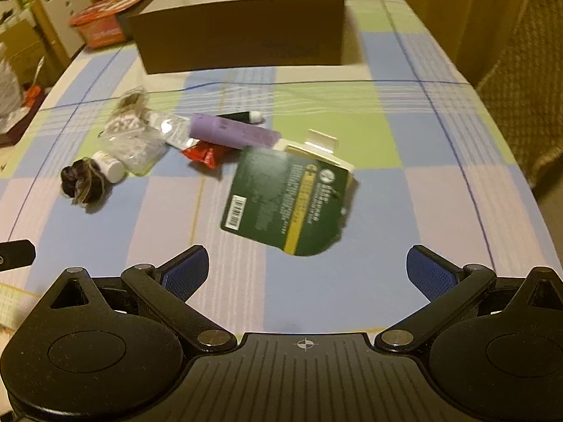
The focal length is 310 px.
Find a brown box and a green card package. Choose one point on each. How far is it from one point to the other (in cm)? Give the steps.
Brown box: pixel (243, 21), depth ≈ 40.6 cm
Green card package: pixel (289, 200), depth ≈ 28.4 cm
Offset across the image ≈ 25.3 cm
Depth offset = 40.6 - 28.4 = 12.2 cm
Total distance = √(offset across the image² + depth offset²) = √(25.3² + 12.2²) = 28.1 cm
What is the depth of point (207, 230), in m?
0.289
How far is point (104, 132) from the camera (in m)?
0.326
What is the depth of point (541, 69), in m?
0.634
